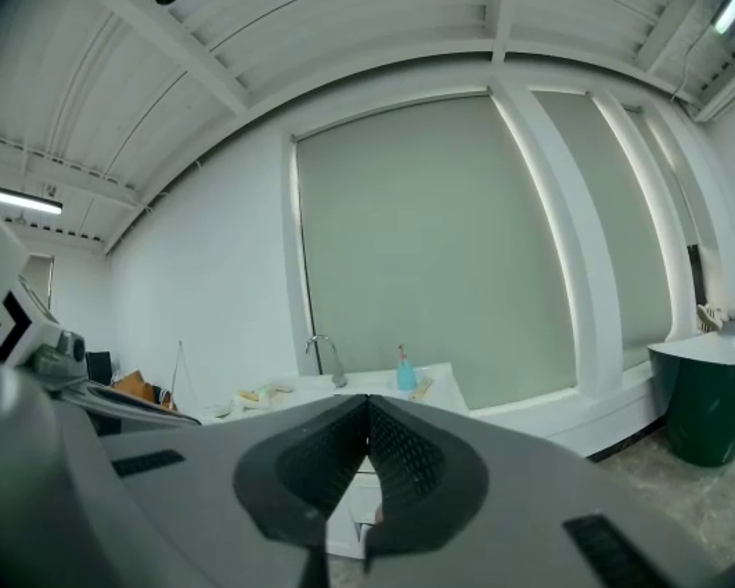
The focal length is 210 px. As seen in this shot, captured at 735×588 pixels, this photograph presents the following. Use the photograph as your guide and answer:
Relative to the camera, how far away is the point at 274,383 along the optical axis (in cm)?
102.6

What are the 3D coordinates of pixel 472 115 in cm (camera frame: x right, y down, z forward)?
(69.4, -120.6, 105.7)

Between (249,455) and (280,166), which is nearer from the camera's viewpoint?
(249,455)

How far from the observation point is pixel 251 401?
744mm

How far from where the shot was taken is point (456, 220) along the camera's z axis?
107.2 cm

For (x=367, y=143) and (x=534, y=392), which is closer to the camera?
(x=534, y=392)

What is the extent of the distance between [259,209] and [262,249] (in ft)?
0.913

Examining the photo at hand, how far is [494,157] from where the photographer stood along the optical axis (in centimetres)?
102.1

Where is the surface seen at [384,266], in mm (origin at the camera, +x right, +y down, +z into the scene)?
(93, -156, 1163)

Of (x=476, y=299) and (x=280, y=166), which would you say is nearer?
(x=476, y=299)

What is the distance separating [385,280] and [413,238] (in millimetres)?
280

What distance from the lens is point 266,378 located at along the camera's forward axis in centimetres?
110.8

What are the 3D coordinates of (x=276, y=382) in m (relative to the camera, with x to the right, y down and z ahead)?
(-0.500, 0.481, 1.042)

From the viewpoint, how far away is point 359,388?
34.69 inches

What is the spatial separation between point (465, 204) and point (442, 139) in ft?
1.595

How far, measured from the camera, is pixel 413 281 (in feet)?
3.672

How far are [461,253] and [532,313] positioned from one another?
51.1 cm

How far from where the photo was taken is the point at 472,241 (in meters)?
1.045

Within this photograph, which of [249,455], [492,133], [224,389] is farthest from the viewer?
[224,389]

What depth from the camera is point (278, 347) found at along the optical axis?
1094mm

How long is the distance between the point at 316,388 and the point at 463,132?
1.726 metres

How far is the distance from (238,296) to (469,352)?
1389 millimetres

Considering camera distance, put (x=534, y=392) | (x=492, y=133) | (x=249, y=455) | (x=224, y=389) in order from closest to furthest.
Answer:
(x=249, y=455) < (x=534, y=392) < (x=492, y=133) < (x=224, y=389)
